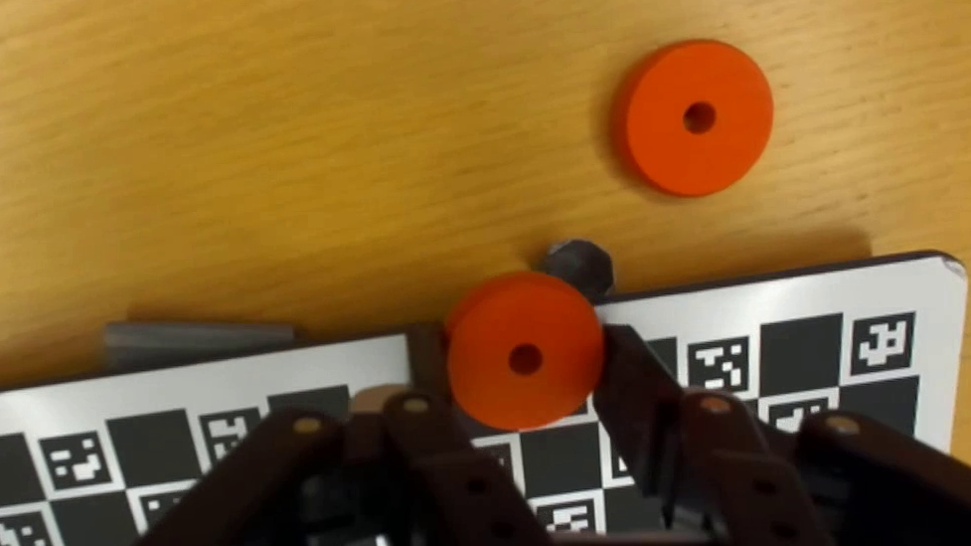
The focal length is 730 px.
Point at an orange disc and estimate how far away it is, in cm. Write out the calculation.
Position in the image: (526, 332)
Endpoints: (521, 272), (529, 430)
Apparent size = sqrt((529 - 521)^2 + (430 - 272)^2) = 158 px
Actual size: about 3.7 cm
Depth = focal length * actual size / apparent size = 730 * 3.7 / 158 = 17.1 cm
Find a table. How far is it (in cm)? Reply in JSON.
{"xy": [51, 159], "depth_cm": 18.3}
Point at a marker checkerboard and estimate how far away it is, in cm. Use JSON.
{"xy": [11, 466], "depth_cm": 18.1}
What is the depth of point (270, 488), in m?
0.102
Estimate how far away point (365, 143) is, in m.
0.184
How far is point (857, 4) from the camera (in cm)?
17.9
